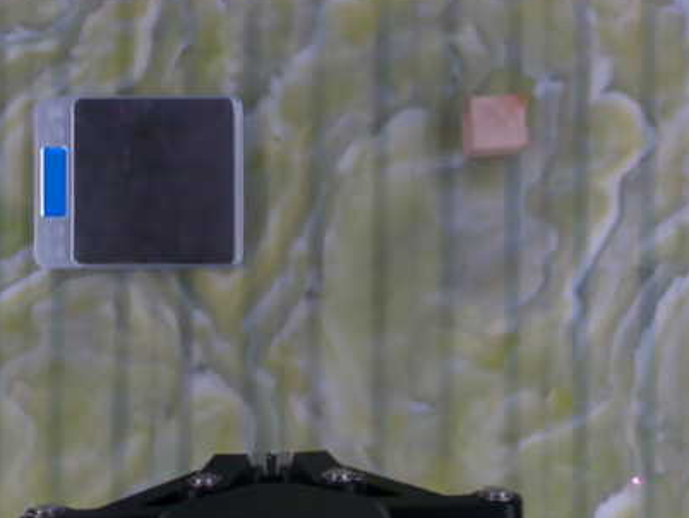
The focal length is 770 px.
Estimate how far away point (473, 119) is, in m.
0.45
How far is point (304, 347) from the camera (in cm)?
48.0
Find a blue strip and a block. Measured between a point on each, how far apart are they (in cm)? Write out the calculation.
Blue strip: pixel (55, 155), depth ≈ 47.6 cm
Block: pixel (494, 117), depth ≈ 44.7 cm
Difference across the image ≈ 26.2 cm
Depth difference = 47.6 − 44.7 = 2.9 cm
Straight-line distance = √(difference across the image² + depth difference²) = √(26.2² + 2.9²) = 26.4 cm
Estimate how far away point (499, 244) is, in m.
0.48
